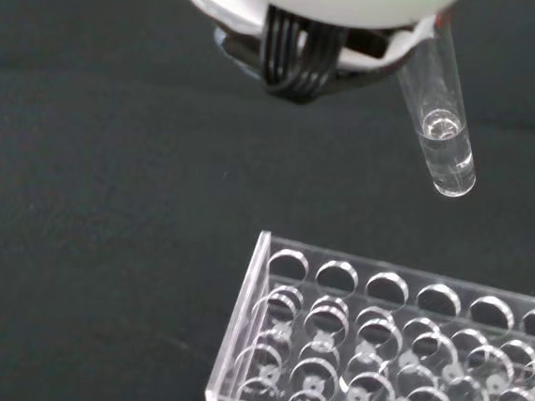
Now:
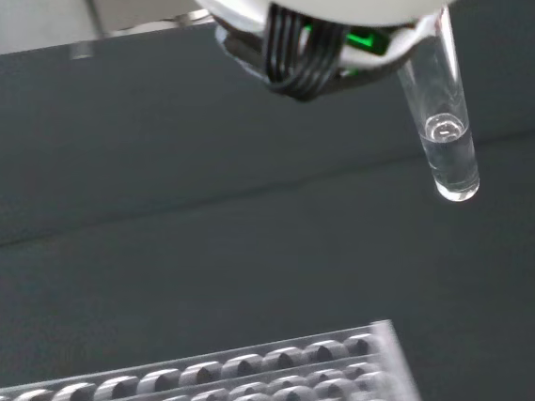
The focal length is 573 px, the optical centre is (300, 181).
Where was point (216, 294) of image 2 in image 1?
[514, 234]
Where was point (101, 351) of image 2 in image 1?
[377, 246]
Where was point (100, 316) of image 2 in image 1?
[379, 209]
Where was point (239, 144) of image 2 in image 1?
out of view
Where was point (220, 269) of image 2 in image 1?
[521, 207]
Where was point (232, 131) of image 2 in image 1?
out of view
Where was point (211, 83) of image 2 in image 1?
out of view
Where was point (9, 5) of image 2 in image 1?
out of view
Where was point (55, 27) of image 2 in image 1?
out of view
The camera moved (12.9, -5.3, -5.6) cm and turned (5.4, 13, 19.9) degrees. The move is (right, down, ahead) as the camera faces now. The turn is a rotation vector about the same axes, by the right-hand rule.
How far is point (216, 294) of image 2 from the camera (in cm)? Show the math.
In image 1: (514, 234)
Lens distortion: small
Without the rotation = (514, 234) rotated by (-5.4, -13, -19.9) degrees = (392, 233)
Disparity in x = 392 - 216 = 176 px
Pixels from centre = 392 - 300 = 92 px
Depth = (focal length × move right - pixels from centre × move ahead) / disparity = (573 × 12.9 - 92 × (-5.6)) / 176 = (7391.7 - (-515.2)) / 176 = 7906.9 / 176 = 44.9 cm
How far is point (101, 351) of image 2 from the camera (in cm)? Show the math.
In image 1: (377, 246)
Lens distortion: small
Without the rotation = (377, 246) rotated by (-5.4, -13, -19.9) degrees = (276, 292)
Disparity in x = 276 - 101 = 175 px
Pixels from centre = 276 - 300 = -24 px
Depth = (focal length × move right - pixels from centre × move ahead) / disparity = (573 × 12.9 - (-24) × (-5.6)) / 175 = (7391.7 - 134.4) / 175 = 7257.3 / 175 = 41.5 cm
